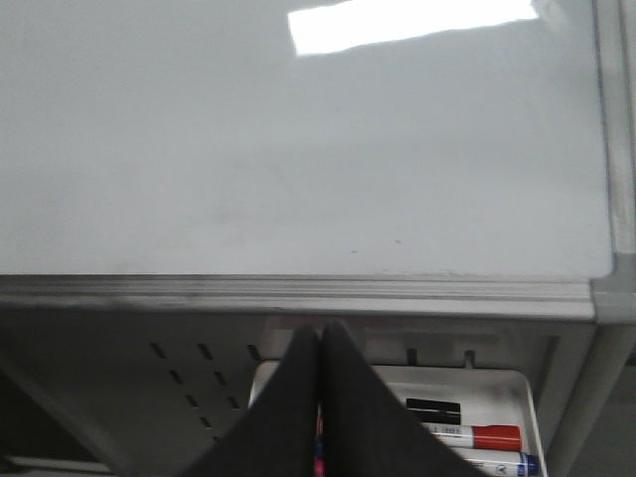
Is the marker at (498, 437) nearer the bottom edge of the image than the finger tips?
Yep.
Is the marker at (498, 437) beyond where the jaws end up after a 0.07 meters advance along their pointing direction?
Yep.
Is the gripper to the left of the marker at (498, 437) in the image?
Yep.
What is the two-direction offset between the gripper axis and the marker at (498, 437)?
0.123 meters to the right, 0.182 meters down.
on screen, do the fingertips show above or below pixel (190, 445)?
Above.
